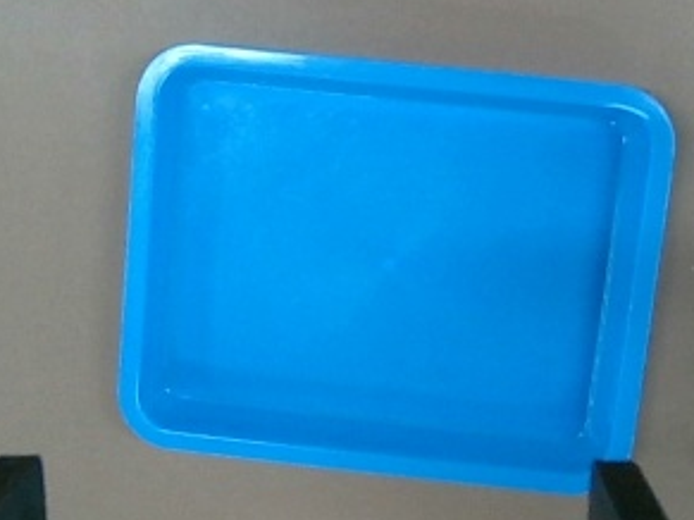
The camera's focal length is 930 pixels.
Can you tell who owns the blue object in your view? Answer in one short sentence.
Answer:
No, I can't tell who owns it from the photo.
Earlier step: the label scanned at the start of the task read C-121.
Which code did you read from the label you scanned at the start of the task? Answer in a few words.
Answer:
The code was C-121.
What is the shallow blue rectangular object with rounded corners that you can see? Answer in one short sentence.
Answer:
It is an empty tray.
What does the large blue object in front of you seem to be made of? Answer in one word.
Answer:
Plastic
What's the spatial distance between the surface at x=258, y=311 and the surface at x=537, y=478? (in m) A rough figure will do. Reply in plain English.
Answer:
About 0.21m, straight-line.
If you stretched a string from the blue tray located at x=392, y=273 straight to the surface at x=599, y=246, how long would it be? (in m) A rough figure will do. Reply in plain English.
Answer:
0.14m
